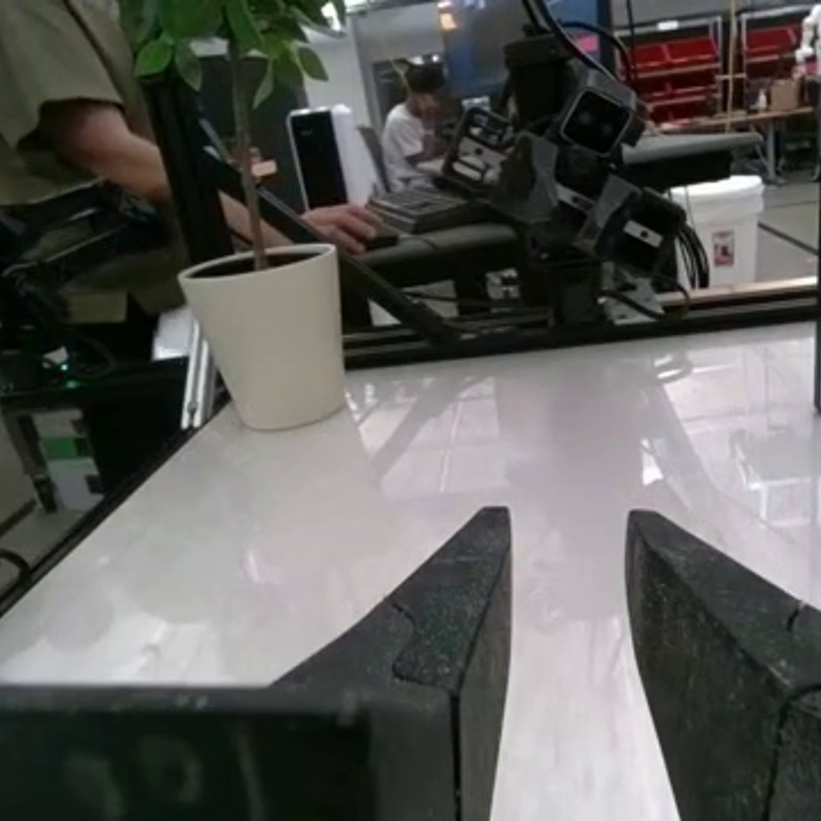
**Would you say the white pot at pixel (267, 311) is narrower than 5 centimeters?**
no

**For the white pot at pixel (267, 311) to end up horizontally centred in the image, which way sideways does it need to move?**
right

